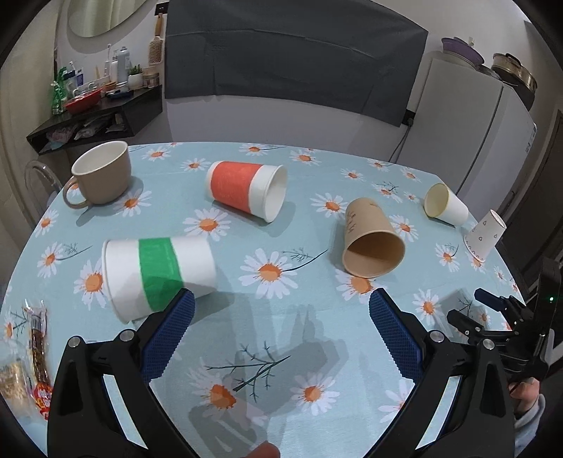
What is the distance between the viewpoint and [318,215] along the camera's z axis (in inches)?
11.99

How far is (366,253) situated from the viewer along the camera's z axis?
0.832ft

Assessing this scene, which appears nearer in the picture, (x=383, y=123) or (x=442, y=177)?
(x=442, y=177)

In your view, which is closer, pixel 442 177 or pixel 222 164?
pixel 222 164

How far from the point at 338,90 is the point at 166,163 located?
826 mm

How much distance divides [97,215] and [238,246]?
0.22 meters

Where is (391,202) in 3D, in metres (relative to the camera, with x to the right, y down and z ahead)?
(0.210, -0.052, 0.371)

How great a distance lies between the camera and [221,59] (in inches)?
25.84

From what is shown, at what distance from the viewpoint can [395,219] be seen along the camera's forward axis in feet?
1.10

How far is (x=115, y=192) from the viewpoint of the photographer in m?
0.25

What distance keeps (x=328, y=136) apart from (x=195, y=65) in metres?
0.70

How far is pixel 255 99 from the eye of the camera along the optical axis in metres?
0.81

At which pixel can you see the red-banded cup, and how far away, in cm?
(246, 190), 23.7 cm

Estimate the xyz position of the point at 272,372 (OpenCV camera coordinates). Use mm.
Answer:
(-7, 119, 153)

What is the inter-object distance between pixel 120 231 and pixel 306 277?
0.783 ft

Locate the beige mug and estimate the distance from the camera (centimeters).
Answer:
[102,173], 20.8 centimeters

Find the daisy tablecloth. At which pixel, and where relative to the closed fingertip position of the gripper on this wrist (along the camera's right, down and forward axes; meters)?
[282, 218], offset (0.002, -0.049, 0.156)

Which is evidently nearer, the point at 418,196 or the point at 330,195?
the point at 330,195

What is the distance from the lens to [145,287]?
0.13 meters

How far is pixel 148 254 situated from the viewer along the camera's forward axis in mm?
141

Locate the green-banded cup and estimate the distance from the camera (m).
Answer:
(158, 275), 0.139 m
